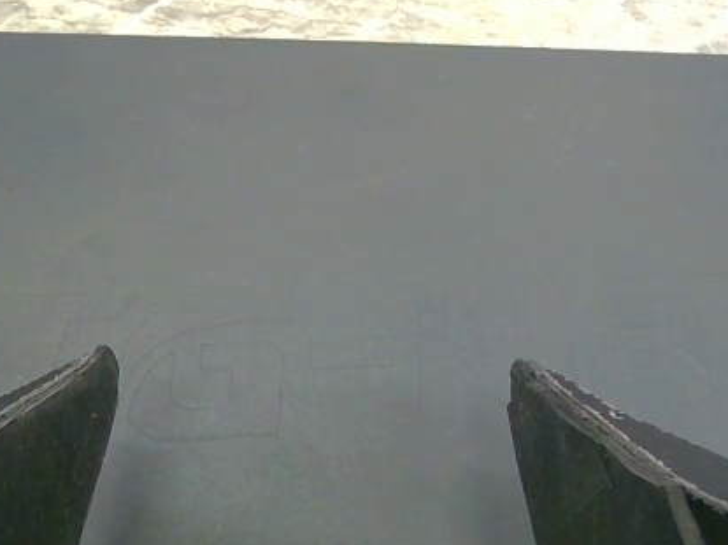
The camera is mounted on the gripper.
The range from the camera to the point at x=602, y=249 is 0.241 m.
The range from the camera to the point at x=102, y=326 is 0.196 m.
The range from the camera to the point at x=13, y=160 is 0.226 m.
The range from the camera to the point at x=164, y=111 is 0.249 m.
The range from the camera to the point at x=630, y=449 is 0.094 m.
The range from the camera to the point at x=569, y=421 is 0.111 m.
